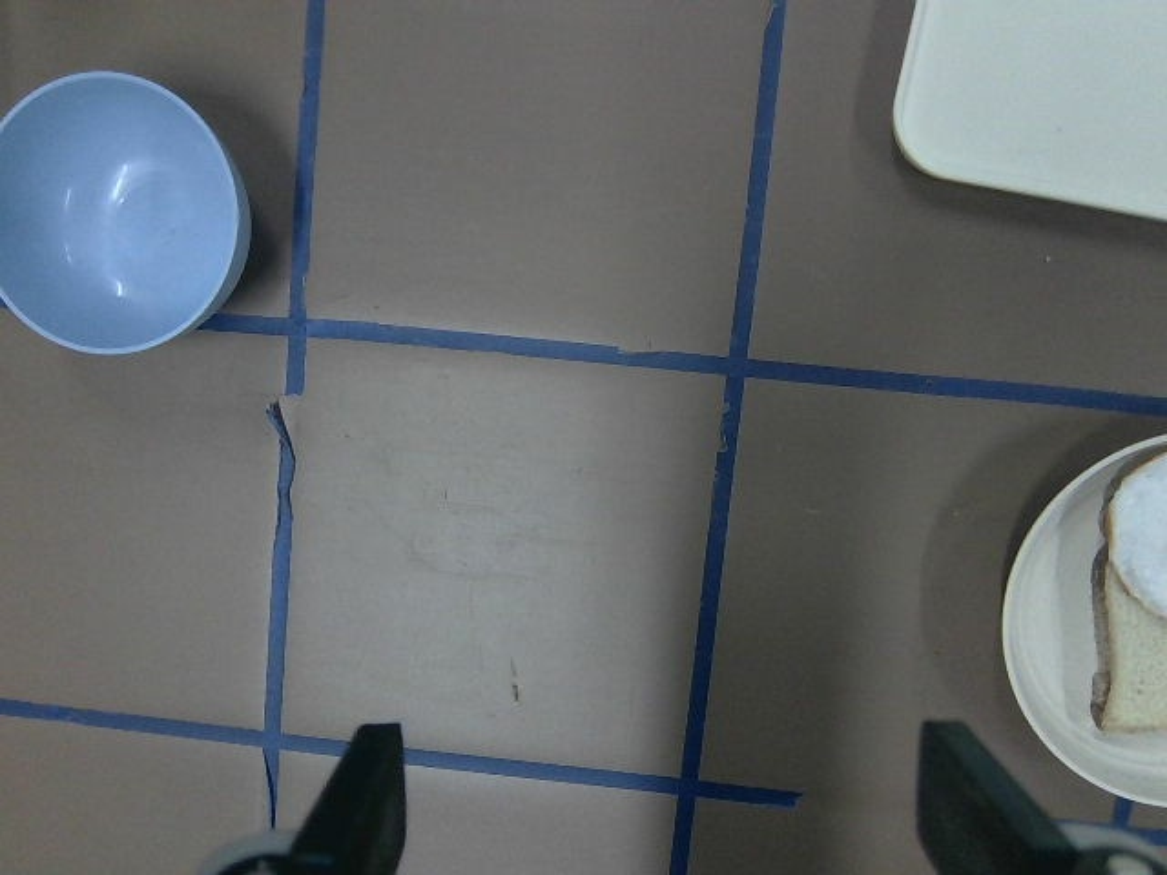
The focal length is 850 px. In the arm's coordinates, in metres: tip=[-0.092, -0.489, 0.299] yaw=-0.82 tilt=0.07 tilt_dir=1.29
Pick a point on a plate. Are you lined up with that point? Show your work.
Plate: pixel (1047, 618)
Where the gripper would land: (637, 516)
Offset right in the picture: about 0.219 m
Offset up in the picture: about -0.059 m
Picture right, in the arm's axes = (cos(yaw), sin(yaw)) = (cos(-0.82), sin(-0.82)) = (0.682, -0.731)
Picture up, in the arm's axes = (-sin(yaw), cos(yaw)) = (0.731, 0.682)
Move = offset right * picture right + offset up * picture up = 0.219 * (0.682, -0.731) + (-0.059) * (0.731, 0.682) = (0.106, -0.200) m
Target = tip + move = (-0.092, -0.489) + (0.106, -0.200) = (0.014, -0.689) m
Distance to move = sqrt(0.106^2 + (-0.200)^2) = 0.226 m
Lined up (within 0.02 m)? 0.226 >= 0.02, so no
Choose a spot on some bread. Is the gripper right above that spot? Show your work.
Bread: pixel (1127, 702)
Where the gripper would land: (637, 516)
Offset right in the picture: about 0.254 m
Offset up in the picture: about -0.100 m
Picture right, in the arm's axes = (cos(yaw), sin(yaw)) = (cos(-0.82), sin(-0.82)) = (0.682, -0.731)
Picture up, in the arm's axes = (-sin(yaw), cos(yaw)) = (0.731, 0.682)
Move = offset right * picture right + offset up * picture up = 0.254 * (0.682, -0.731) + (-0.100) * (0.731, 0.682) = (0.100, -0.254) m
Target = tip + move = (-0.092, -0.489) + (0.100, -0.254) = (0.008, -0.743) m
Distance to move = sqrt(0.100^2 + (-0.254)^2) = 0.273 m
Lined up (within 0.02 m)? 0.273 >= 0.02, so no
